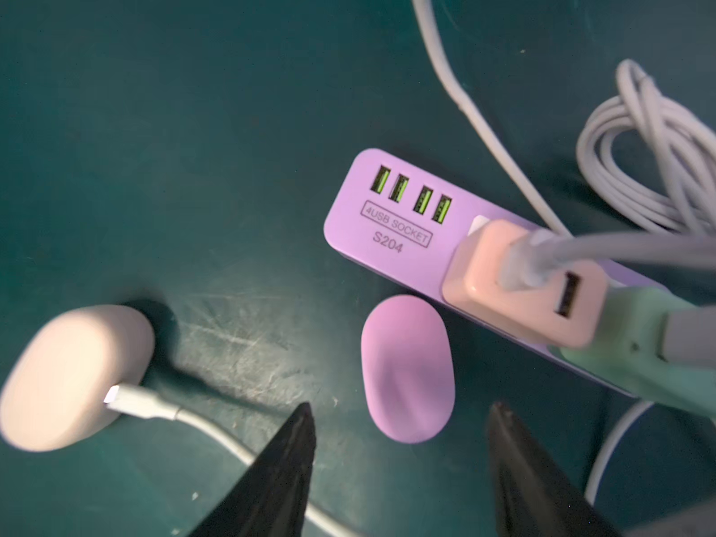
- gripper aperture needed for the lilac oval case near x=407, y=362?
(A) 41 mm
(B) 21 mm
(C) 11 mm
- (A) 41 mm
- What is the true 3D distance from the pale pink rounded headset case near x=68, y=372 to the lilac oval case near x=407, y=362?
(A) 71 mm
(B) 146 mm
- (B) 146 mm
